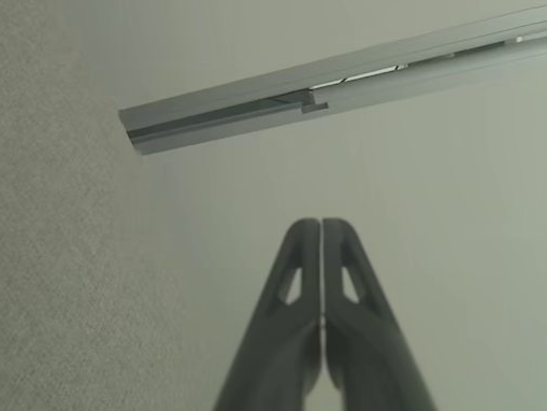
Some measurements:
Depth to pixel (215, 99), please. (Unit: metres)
0.695 metres
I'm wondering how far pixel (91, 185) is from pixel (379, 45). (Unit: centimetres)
43.9 centimetres
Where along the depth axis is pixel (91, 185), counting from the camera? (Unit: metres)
0.326 metres
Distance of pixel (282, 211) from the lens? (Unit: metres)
0.768 metres
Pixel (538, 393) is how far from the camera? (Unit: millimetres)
881 millimetres
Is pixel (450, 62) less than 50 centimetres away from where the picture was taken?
no
